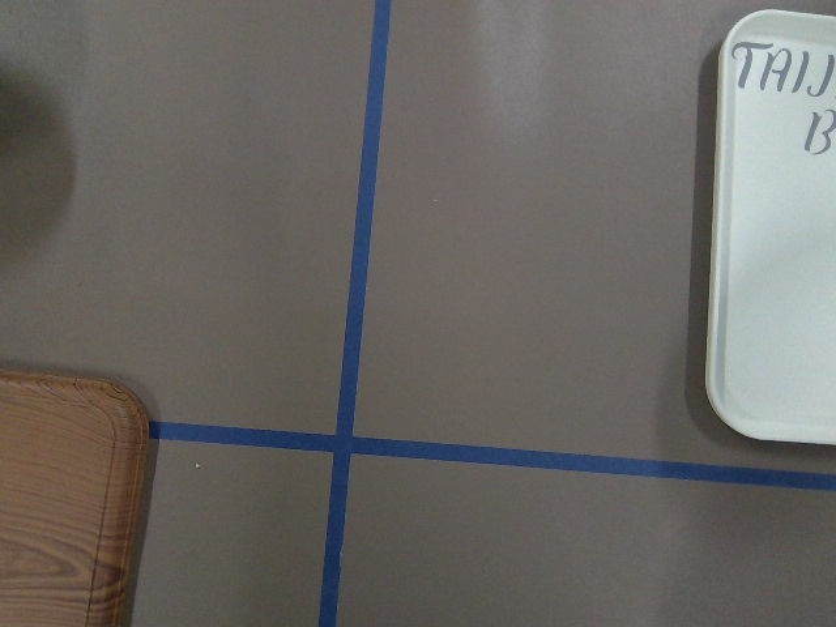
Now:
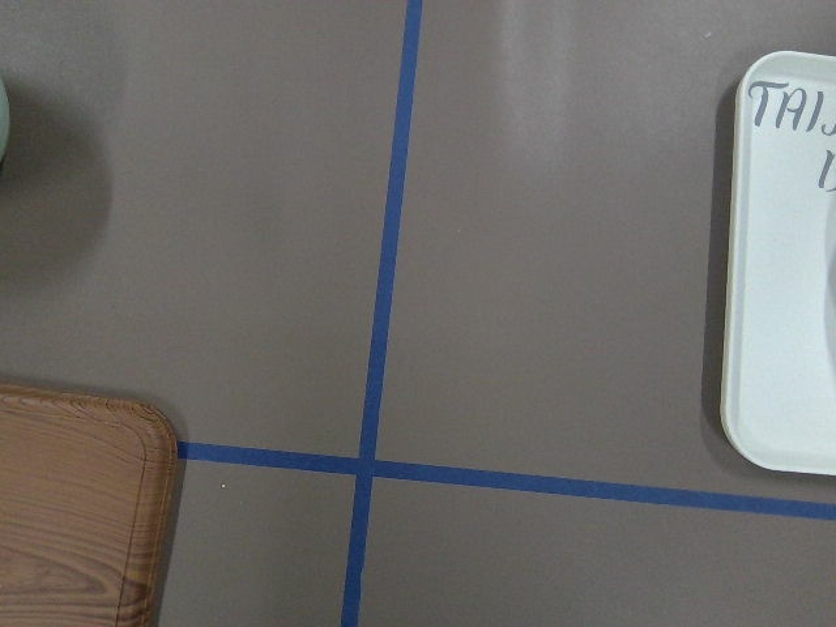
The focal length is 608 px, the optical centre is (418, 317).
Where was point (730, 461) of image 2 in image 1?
[717, 432]
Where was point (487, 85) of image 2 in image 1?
[463, 50]
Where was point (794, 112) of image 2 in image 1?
[779, 74]
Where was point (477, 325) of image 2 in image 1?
[455, 298]
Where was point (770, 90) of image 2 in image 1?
[754, 51]
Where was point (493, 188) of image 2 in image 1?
[470, 157]
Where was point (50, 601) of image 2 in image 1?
[21, 585]
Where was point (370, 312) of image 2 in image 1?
[345, 286]
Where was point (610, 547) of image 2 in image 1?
[595, 522]
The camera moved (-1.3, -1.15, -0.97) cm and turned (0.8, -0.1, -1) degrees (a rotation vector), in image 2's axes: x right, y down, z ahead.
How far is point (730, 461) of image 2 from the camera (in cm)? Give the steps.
Match in image 1: (717, 432)
Lens distortion: small
Without the rotation = (717, 432) rotated by (-0.8, 0.1, 1) degrees = (717, 446)
Disparity in y = 446 - 461 = -15 px
Pixels from centre = 446 - 317 = 129 px
Depth = (focal length · move down - pixels from centre · move ahead) / disparity = (608 · (-1.15) - 129 · (-0.97)) / (-15) = (-699.2 - (-125.13)) / (-15) = -574.07 / (-15) = 38.3 cm
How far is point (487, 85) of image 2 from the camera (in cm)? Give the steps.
Match in image 1: (463, 50)
Lens distortion: small
Without the rotation = (463, 50) rotated by (-0.8, 0.1, 1) degrees = (468, 61)
Disparity in y = 61 - 85 = -24 px
Pixels from centre = 61 - 317 = -256 px
Depth = (focal length · move down - pixels from centre · move ahead) / disparity = (608 · (-1.15) - (-256) · (-0.97)) / (-24) = (-699.2 - 248.32) / (-24) = -947.52 / (-24) = 39.5 cm
